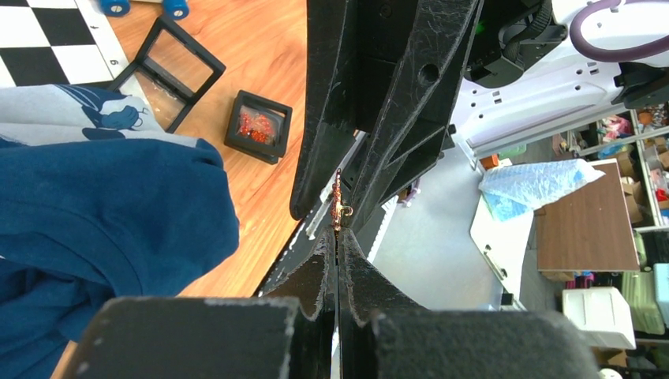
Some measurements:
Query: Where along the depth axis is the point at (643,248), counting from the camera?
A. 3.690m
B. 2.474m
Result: A
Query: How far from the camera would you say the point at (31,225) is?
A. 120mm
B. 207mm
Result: B
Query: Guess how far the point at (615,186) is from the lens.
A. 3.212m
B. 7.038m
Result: A
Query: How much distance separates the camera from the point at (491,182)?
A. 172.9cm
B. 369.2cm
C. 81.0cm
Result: C
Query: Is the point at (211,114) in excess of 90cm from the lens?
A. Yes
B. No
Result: B
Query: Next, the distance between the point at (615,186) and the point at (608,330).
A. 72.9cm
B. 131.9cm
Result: B
